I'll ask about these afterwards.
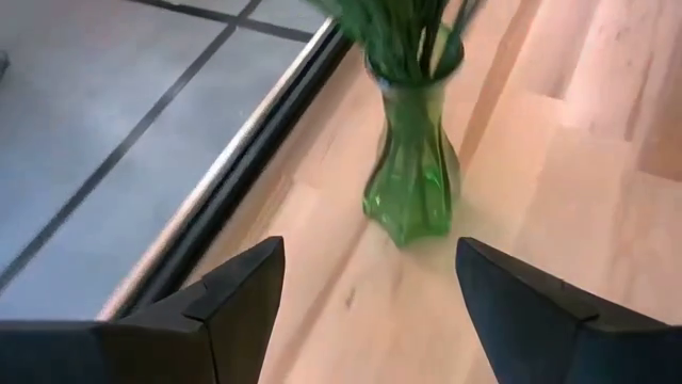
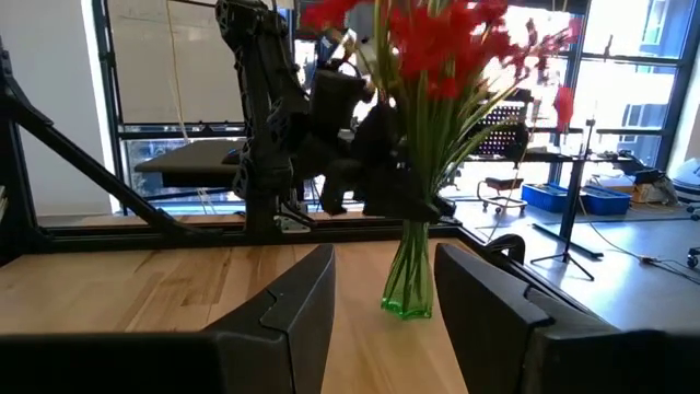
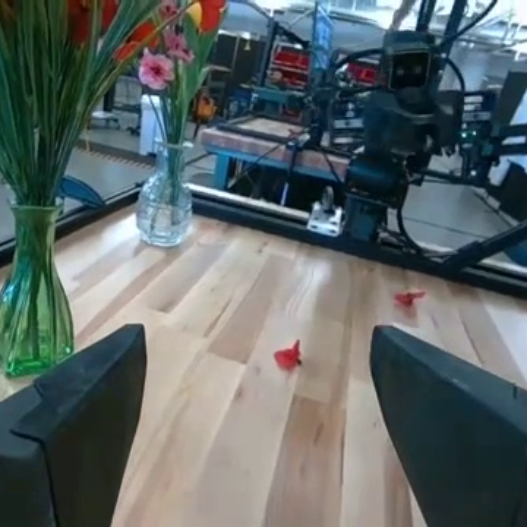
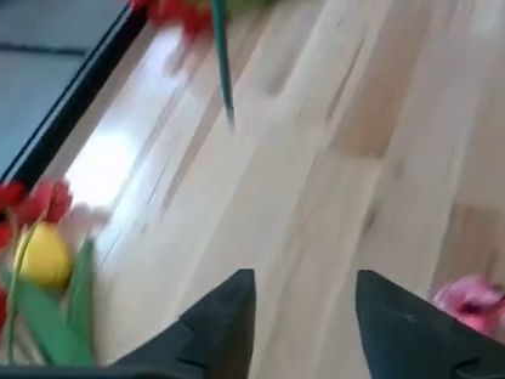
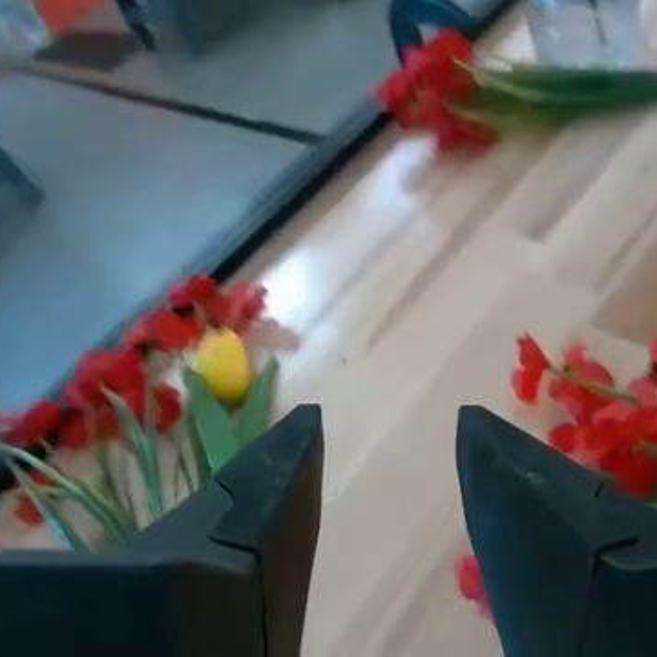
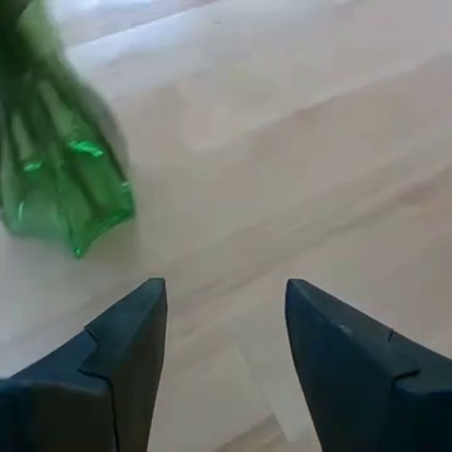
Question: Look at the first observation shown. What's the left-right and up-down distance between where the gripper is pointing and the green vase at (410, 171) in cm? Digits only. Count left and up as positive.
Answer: (-2.3, +0.8)

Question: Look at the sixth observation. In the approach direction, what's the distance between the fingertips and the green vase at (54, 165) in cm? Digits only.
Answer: 6.0

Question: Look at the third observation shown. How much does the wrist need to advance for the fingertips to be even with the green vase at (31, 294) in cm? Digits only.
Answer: 20.9

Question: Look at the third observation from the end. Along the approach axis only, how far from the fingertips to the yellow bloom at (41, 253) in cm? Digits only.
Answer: 13.5

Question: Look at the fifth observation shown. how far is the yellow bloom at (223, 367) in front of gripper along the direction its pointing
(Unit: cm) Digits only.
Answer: 21.5

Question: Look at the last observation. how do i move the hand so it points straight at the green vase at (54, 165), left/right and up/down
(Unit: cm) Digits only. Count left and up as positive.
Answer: (+6.4, +2.5)

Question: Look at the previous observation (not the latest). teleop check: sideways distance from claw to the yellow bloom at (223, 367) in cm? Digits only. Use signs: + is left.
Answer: +7.8

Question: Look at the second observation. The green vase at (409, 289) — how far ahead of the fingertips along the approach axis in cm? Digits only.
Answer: 24.3

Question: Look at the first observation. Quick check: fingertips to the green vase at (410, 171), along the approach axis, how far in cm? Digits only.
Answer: 6.9

